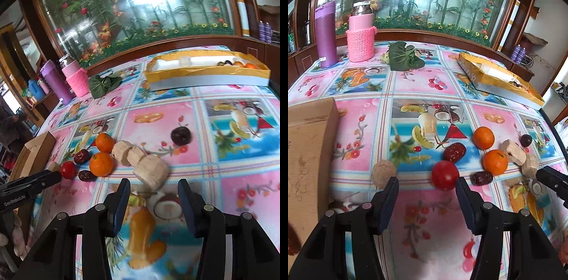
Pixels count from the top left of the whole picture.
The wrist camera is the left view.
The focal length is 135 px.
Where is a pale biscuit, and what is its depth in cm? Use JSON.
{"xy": [152, 172], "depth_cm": 13.6}
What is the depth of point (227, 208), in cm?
11.3
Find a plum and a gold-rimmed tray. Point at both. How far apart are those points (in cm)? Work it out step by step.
Plum: pixel (180, 135), depth ≈ 16.7 cm
Gold-rimmed tray: pixel (207, 78), depth ≈ 23.3 cm
Gap in the image plane ≈ 14.7 cm
Depth gap = 23.3 - 16.7 = 6.6 cm
Distance = √(gap in the image plane² + depth gap²) = √(14.7² + 6.6²) = 16.1 cm
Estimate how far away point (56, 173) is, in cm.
16.4
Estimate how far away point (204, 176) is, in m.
0.14
